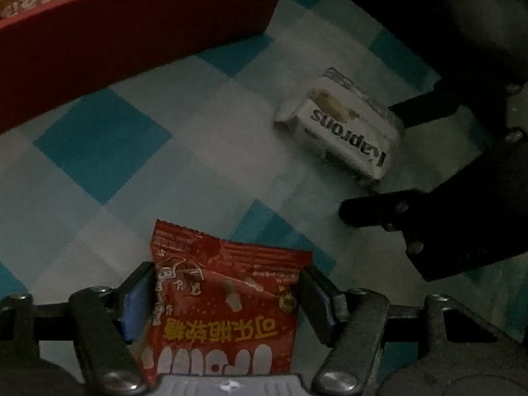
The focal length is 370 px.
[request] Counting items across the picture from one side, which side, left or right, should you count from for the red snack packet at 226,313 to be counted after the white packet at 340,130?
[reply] right
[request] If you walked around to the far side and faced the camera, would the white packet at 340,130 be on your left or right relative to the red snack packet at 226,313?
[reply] left
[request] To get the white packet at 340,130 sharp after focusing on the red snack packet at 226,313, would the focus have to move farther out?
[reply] yes
